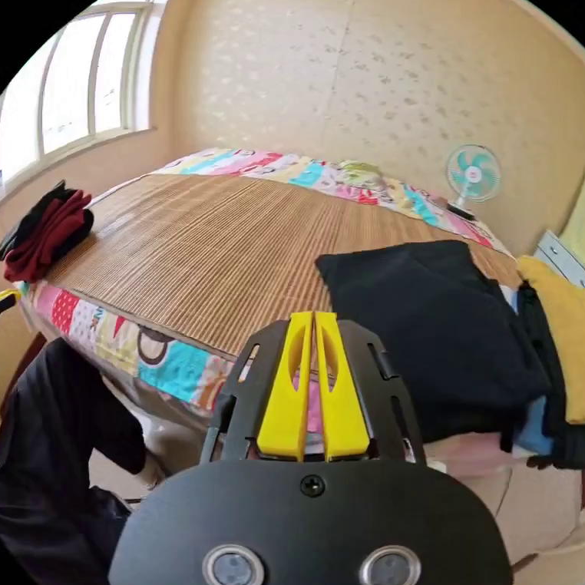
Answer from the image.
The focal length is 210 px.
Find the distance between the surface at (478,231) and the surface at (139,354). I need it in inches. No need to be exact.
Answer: 77 inches
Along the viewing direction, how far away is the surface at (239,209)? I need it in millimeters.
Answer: 836 millimeters
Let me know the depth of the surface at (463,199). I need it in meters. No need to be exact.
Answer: 1.41 meters
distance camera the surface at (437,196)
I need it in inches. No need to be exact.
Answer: 65 inches
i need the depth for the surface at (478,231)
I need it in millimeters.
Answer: 1199 millimeters
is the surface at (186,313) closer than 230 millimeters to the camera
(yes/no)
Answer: no
